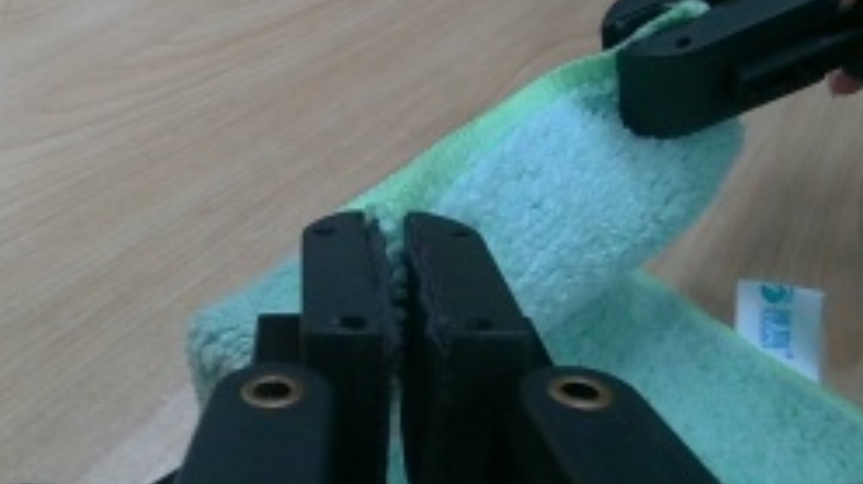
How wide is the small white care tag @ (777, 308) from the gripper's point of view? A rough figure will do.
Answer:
It's about 1 in across.
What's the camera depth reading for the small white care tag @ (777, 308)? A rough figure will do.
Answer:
Estimated at 8 in.
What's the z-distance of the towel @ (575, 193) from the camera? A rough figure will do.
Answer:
The camera is 5 in from the towel @ (575, 193).
